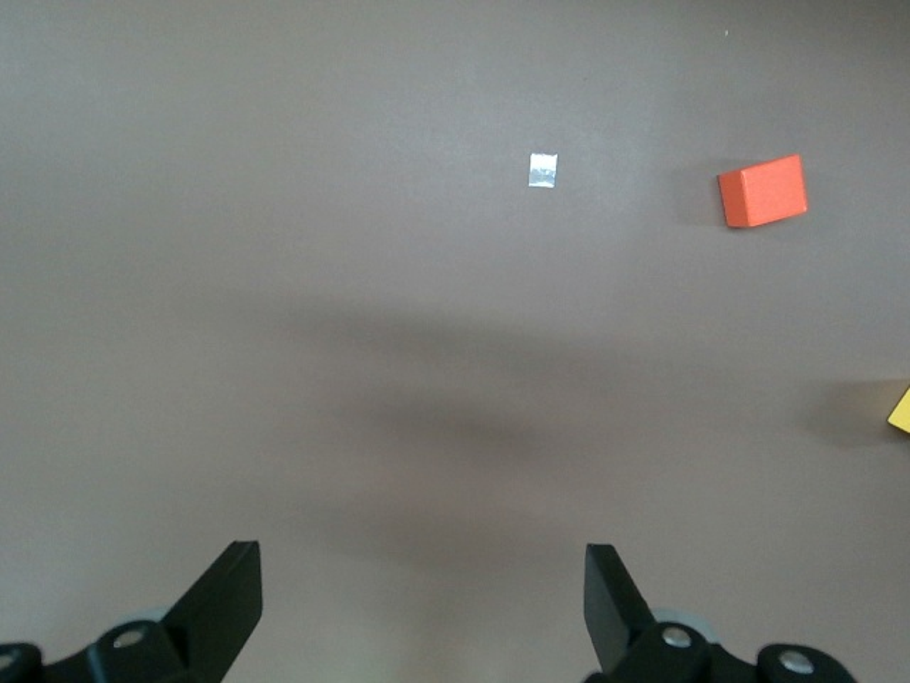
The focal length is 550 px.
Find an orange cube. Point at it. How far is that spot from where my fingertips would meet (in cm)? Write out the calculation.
Where the fingertips would meet: pixel (424, 556), depth ~ 16.4 cm
Orange cube: pixel (762, 192), depth ~ 46.4 cm
Ahead = object depth - fingertip depth = 46.4 - 16.4 = 30.0 cm
Right of the fingertips ~ 26.8 cm
Down from the fingertips ~ -19.4 cm
Total distance = sqrt(ahead**2 + right**2 + down**2) = sqrt(30.0**2 + 26.8**2 + (-19.4)**2) = 44.7 cm
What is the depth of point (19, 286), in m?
0.568
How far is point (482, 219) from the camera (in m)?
0.526
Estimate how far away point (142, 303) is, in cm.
56.4
